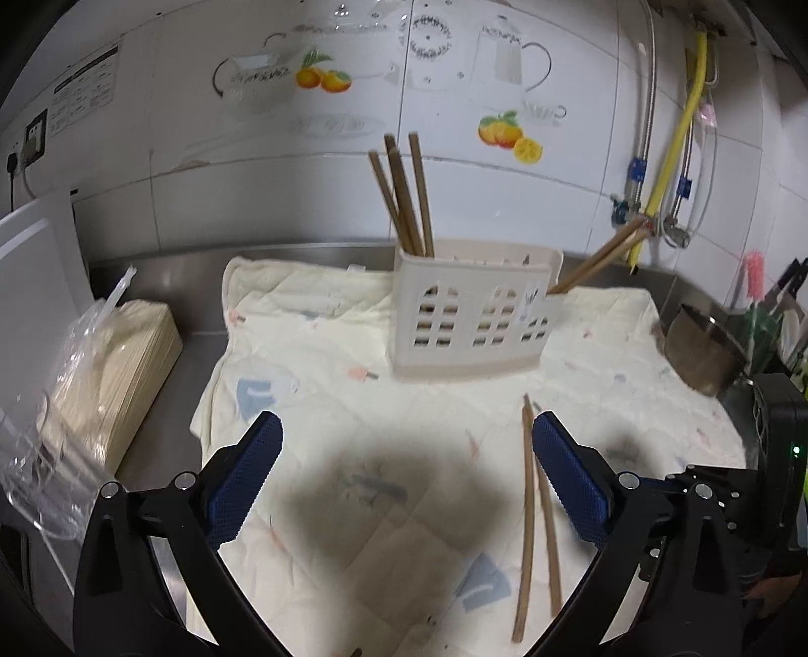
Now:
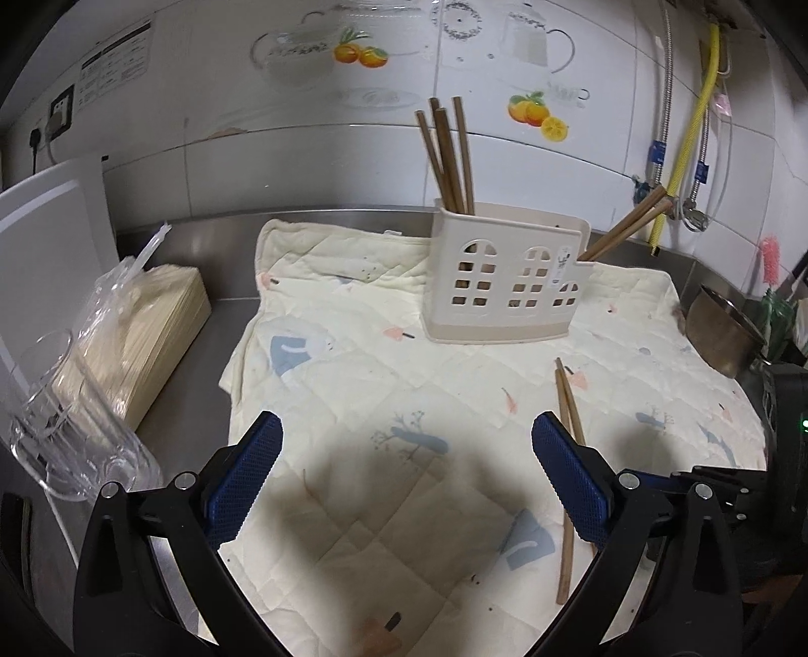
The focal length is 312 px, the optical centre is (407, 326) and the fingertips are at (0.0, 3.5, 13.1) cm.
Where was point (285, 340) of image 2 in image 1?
[251, 384]
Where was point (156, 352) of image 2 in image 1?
[131, 393]
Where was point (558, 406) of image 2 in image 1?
[523, 446]
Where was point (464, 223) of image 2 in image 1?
[423, 267]
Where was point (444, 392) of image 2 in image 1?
[406, 436]
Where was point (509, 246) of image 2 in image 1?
[472, 287]
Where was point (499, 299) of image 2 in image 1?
[464, 339]
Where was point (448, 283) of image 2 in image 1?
[409, 325]
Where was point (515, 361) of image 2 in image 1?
[481, 399]
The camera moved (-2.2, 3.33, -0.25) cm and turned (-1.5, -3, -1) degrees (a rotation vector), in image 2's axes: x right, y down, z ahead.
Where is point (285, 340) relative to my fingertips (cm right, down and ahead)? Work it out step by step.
In image 1: (251, 384)
Lens distortion: too large to triangulate
Estimated depth ≈ 29.3 cm
Right of the camera ≈ -12.1 cm
Down from the camera ≈ 1.4 cm
Offset = (right, down, depth) − fingertips = (-12.1, 1.4, 29.3) − (0.0, 3.5, 13.1) = (-12.1, -2.1, 16.2) cm
Is that point where the fingertips would close? no
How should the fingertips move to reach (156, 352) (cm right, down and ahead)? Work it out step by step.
In image 1: (131, 393)
Lens distortion: too large to triangulate
Estimated depth ≈ 23.5 cm
Right of the camera ≈ -24.9 cm
Down from the camera ≈ 2.5 cm
Offset = (right, down, depth) − fingertips = (-24.9, 2.5, 23.5) − (0.0, 3.5, 13.1) = (-24.9, -1.0, 10.4) cm
Is that point where the fingertips would close? no
